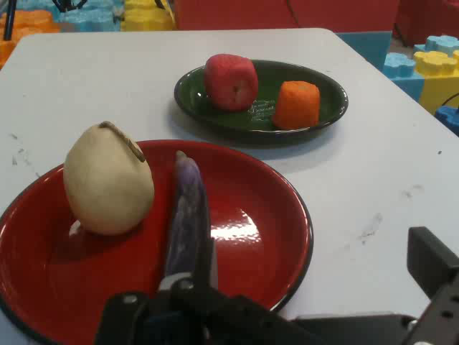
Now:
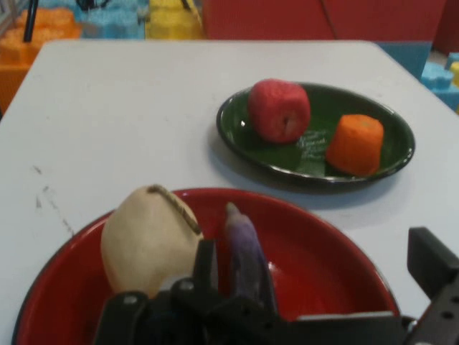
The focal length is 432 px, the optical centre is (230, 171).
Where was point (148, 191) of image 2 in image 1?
[99, 127]
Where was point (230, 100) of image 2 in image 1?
[188, 75]
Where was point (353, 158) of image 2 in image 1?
[293, 117]
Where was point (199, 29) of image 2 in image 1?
[172, 24]
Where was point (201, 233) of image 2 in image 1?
[145, 162]
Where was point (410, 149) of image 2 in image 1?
[343, 107]
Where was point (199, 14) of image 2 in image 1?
[172, 11]
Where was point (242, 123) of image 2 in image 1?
[199, 94]
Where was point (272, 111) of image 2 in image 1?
[223, 79]
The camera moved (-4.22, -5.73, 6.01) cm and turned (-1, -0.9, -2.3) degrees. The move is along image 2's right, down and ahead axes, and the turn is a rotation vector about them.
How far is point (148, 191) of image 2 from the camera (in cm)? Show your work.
Match in image 1: (99, 127)
Lens distortion: small
With the camera's turn undone = (99, 127) rotated by (1, 0.9, 2.3) degrees = (108, 115)
Parallax in y = 115 − 191 = -76 px
Pixels from centre = 115 − 171 = -56 px
Depth = (focal length × move down − pixels from centre × move ahead) ÷ parallax = (432 × (-5.73) − (-56) × 6.01) ÷ (-76) = (-2475.36 − (-336.56)) ÷ (-76) = -2138.8 ÷ (-76) = 28.1 cm
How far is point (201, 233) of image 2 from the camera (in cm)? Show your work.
Match in image 1: (145, 162)
Lens distortion: small
With the camera's turn undone = (145, 162) rotated by (1, 0.9, 2.3) degrees = (153, 151)
Parallax in y = 151 − 233 = -82 px
Pixels from centre = 151 − 171 = -20 px
Depth = (focal length × move down − pixels from centre × move ahead) ÷ parallax = (432 × (-5.73) − (-20) × 6.01) ÷ (-82) = (-2475.36 − (-120.2)) ÷ (-82) = -2355.16 ÷ (-82) = 28.7 cm
